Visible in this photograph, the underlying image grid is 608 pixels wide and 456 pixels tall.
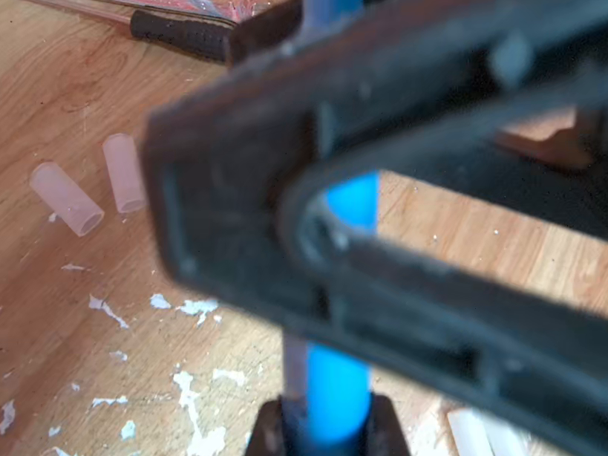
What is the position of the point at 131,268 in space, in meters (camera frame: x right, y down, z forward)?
(-0.084, 0.016, 0.255)

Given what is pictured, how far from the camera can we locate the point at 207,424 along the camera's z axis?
244 millimetres

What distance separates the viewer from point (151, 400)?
242 millimetres

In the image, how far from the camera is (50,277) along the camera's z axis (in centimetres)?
24.7

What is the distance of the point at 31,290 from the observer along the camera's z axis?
0.800ft

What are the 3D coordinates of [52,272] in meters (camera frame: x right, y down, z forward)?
(-0.119, 0.018, 0.248)

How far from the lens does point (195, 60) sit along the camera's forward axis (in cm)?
29.1

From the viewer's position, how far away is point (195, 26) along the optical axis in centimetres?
27.6

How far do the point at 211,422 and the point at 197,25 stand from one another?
19.4 centimetres

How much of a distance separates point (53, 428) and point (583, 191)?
22.9 cm

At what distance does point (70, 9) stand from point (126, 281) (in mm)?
156

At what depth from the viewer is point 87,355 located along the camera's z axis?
242mm

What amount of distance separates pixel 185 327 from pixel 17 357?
0.237ft

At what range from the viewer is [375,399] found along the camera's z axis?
94mm

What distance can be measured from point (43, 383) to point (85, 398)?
0.74 inches

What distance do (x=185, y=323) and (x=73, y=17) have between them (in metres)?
0.179

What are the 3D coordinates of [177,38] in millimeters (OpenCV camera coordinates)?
(-73, -104, 279)

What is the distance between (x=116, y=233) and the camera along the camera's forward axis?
258 millimetres
